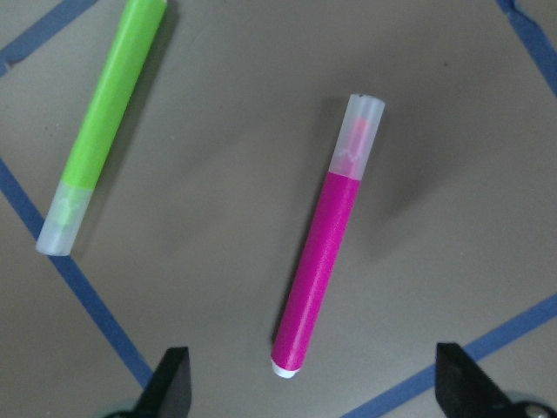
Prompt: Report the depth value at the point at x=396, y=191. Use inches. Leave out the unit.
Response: 7.3

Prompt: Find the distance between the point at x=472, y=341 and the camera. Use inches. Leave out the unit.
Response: 7.5

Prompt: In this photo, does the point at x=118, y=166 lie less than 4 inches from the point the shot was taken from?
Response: nope

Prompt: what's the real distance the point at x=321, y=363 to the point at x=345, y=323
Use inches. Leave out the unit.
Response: 0.9

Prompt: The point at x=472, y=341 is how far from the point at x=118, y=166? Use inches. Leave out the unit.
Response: 7.4

